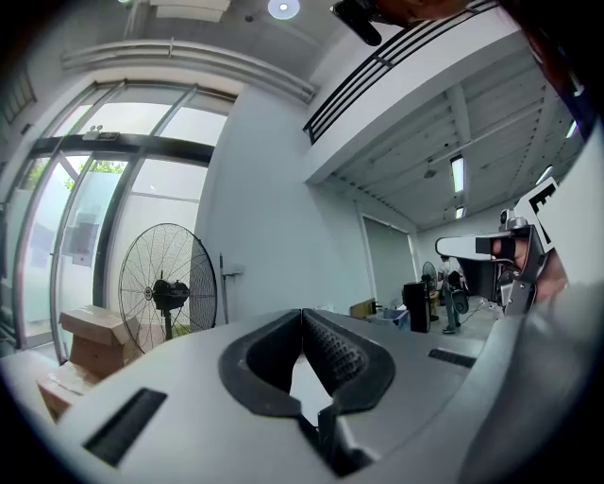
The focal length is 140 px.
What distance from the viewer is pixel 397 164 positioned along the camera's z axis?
2.04 meters

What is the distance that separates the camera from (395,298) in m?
2.80

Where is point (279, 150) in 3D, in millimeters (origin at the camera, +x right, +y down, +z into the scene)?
(-303, -1312, 1923)

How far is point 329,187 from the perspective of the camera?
233.3cm

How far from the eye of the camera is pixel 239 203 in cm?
136.6

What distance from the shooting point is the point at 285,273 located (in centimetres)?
143.3

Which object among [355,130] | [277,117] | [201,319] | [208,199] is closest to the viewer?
[201,319]

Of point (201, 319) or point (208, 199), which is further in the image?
point (208, 199)

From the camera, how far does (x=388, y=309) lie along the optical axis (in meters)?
1.99

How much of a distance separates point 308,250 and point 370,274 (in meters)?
1.30

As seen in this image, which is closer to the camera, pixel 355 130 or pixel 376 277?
pixel 355 130

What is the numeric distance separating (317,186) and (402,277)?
3.24m

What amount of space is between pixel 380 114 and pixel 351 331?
1.89 metres

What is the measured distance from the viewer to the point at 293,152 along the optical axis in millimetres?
2080

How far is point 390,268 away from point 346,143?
277.9cm

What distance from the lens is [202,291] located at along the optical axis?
95.8 cm

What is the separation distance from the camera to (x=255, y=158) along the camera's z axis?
1640 millimetres

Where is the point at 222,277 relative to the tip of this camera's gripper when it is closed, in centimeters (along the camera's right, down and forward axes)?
(-65.2, 27.0, 96.1)

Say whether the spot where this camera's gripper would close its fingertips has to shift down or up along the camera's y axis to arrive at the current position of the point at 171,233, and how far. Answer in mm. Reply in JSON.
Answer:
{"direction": "up", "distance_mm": 90}

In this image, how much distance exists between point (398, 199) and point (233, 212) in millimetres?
3587

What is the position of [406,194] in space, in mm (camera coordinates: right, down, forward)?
(2467, -1027, 2785)

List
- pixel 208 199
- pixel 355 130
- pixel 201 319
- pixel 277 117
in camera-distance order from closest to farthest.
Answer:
1. pixel 201 319
2. pixel 208 199
3. pixel 355 130
4. pixel 277 117

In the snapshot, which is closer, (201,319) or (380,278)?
(201,319)

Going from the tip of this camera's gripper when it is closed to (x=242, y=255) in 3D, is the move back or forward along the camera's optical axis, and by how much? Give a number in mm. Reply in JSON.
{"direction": "forward", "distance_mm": 1131}

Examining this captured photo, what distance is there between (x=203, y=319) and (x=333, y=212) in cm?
209.0

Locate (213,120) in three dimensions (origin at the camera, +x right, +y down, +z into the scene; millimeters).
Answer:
(-1438, -1966, 1746)

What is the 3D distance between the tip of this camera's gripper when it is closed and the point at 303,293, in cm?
146.9
